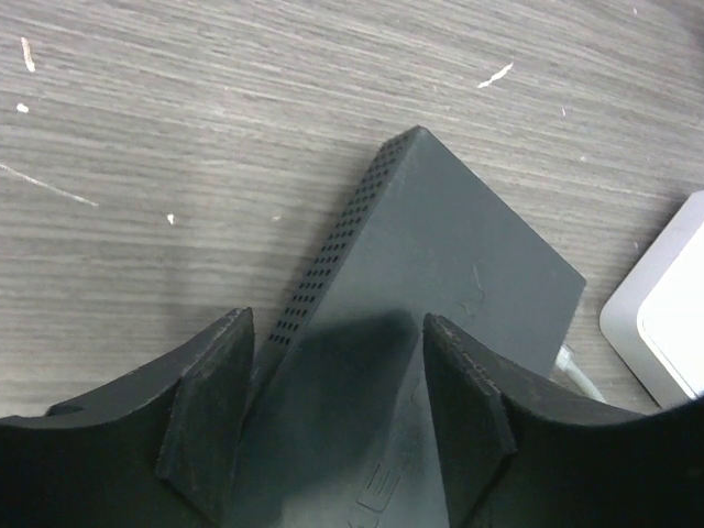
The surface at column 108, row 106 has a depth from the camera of 156 mm.
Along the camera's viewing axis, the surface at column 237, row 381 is 124 mm out.
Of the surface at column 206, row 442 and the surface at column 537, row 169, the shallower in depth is the surface at column 206, row 442.
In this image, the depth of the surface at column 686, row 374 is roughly 214 mm.
